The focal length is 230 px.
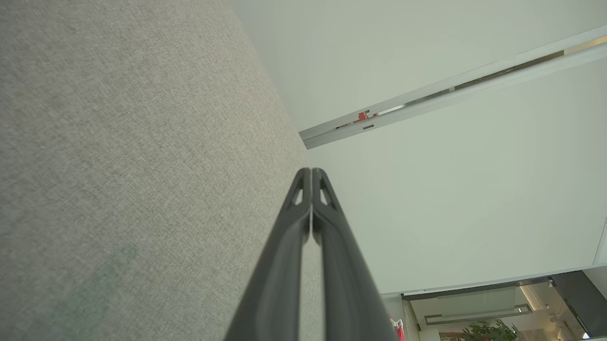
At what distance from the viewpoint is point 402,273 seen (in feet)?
3.774

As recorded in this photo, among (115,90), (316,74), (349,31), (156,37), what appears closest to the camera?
(115,90)

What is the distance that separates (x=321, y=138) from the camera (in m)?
0.814

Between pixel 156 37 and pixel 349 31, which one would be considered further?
pixel 349 31

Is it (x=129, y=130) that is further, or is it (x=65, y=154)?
(x=129, y=130)

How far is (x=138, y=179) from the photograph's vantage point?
152 millimetres

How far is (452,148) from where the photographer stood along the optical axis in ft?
2.484

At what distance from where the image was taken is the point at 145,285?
141mm

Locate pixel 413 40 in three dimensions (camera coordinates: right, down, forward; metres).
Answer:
(0.299, -0.329, 0.611)

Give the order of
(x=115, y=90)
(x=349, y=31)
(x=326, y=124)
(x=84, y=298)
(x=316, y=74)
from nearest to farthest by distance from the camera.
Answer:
(x=84, y=298) → (x=115, y=90) → (x=349, y=31) → (x=316, y=74) → (x=326, y=124)

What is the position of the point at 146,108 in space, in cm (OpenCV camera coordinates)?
(-11.8, -4.1, 17.0)

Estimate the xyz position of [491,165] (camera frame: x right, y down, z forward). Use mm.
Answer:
(643, 11, 767)

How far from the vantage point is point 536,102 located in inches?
25.06

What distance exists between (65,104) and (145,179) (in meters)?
0.061

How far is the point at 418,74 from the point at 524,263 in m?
1.016

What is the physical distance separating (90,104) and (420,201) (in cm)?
97.7

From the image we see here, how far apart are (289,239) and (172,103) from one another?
180mm

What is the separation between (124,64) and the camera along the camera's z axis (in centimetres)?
16.4

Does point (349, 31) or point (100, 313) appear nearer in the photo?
point (100, 313)

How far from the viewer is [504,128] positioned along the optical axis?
693 millimetres

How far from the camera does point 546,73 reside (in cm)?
59.2

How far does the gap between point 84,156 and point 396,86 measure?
28.33 inches

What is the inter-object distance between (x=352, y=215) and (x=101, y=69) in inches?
37.25
